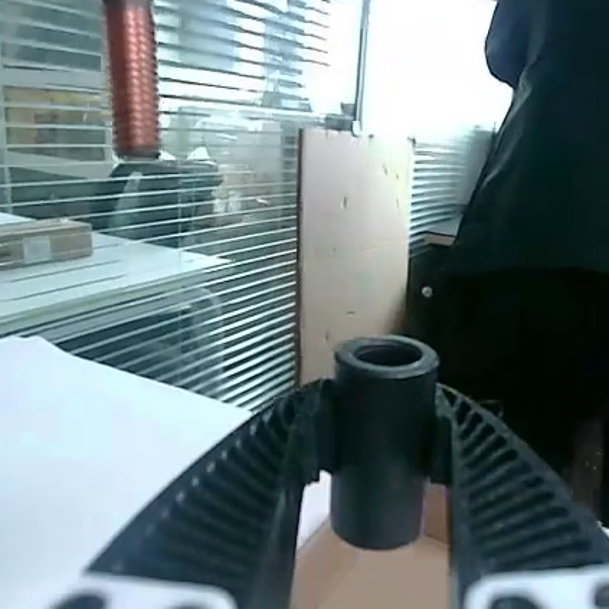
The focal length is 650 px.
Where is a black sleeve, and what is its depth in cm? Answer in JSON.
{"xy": [385, 451], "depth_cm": 13.3}
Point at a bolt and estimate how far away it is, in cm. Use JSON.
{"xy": [131, 53], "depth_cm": 12.7}
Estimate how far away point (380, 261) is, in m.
1.42
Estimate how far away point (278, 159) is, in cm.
114.8
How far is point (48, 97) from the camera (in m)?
0.80
